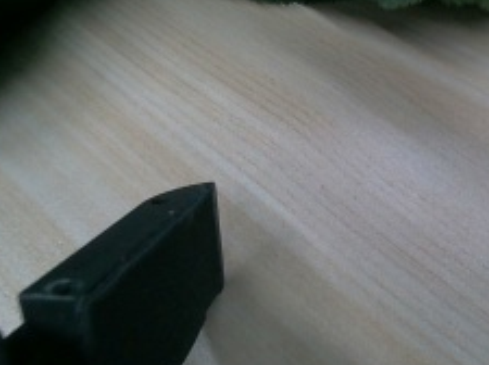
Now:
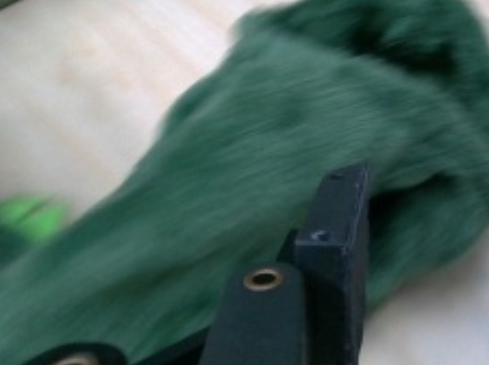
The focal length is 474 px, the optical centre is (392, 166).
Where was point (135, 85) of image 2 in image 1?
out of view
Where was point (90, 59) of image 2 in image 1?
out of view
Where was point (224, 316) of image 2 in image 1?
on the gripper
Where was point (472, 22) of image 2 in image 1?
out of view
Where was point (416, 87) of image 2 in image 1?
out of view
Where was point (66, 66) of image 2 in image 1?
out of view
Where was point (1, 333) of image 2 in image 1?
out of view
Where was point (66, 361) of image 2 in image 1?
on the gripper
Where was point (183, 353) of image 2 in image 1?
on the gripper
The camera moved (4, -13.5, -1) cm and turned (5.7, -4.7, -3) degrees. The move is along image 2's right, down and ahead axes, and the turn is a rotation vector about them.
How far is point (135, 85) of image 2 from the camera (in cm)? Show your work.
Match in image 1: out of view, so can't triangulate
Depth ≈ 25.0 cm
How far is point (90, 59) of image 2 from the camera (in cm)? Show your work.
Match in image 1: out of view, so can't triangulate
Depth ≈ 26.4 cm
